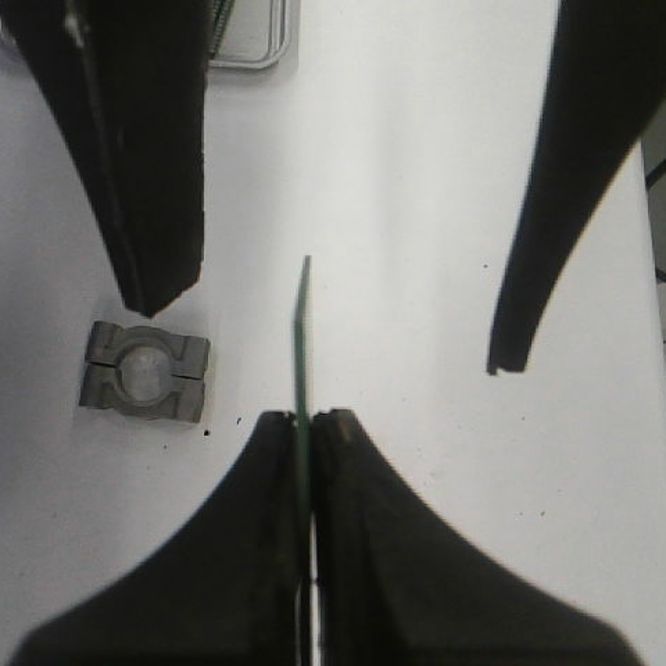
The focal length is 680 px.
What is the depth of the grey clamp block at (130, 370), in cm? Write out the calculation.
Actual size ≈ 5.0 cm
Endpoints: (87, 364), (201, 380)
Apparent size = sqrt((201 - 87)^2 + (380 - 364)^2) = 115 px
Distance from the camera = focal length * actual size / apparent size = 680 * 5.0 / 115 = 29.6 cm
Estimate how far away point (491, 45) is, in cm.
35.4
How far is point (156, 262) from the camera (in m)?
0.12
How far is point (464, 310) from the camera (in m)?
0.32
